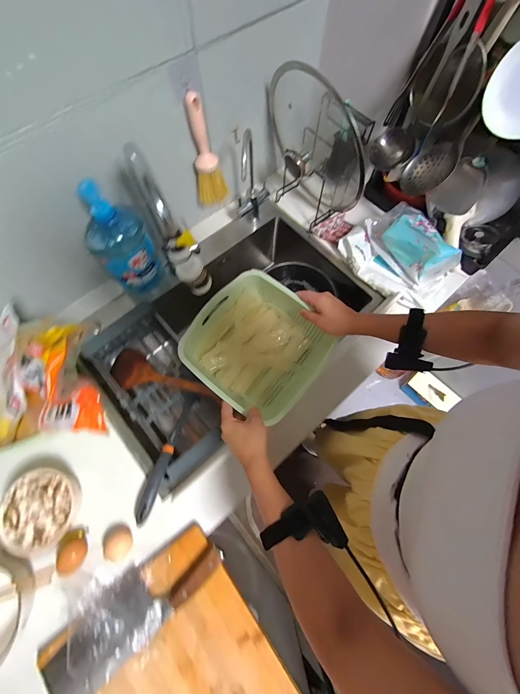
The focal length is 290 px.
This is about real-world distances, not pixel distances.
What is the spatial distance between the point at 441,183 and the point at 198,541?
833 mm

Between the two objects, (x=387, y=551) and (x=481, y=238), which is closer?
(x=387, y=551)

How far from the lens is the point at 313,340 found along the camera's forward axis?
24.22 inches

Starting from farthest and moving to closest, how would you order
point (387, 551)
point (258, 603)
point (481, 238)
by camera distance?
1. point (481, 238)
2. point (258, 603)
3. point (387, 551)

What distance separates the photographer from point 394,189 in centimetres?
74.1

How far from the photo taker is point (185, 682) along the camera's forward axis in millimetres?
450

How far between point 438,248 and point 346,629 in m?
0.647

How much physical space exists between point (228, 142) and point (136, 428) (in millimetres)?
683

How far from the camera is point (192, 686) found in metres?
0.447

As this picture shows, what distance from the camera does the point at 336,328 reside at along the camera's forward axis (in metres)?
0.503

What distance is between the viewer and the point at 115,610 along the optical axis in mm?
466

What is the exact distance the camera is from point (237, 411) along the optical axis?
499 millimetres

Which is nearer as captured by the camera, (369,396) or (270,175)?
(270,175)

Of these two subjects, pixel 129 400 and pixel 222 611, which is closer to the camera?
pixel 222 611

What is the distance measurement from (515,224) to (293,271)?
0.549m

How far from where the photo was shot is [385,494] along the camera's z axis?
1.303 ft

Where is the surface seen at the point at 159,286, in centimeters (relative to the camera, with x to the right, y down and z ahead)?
(-25.5, -15.4, 73.1)

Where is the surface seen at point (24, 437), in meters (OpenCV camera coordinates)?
(-0.418, 0.161, 0.514)

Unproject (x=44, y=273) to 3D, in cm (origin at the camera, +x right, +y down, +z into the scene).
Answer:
(-44.9, -15.3, 60.2)

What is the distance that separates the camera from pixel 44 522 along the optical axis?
473 millimetres

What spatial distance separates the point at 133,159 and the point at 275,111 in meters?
0.432

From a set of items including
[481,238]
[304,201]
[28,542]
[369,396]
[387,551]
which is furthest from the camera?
[369,396]

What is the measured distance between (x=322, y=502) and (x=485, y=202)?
0.757 m
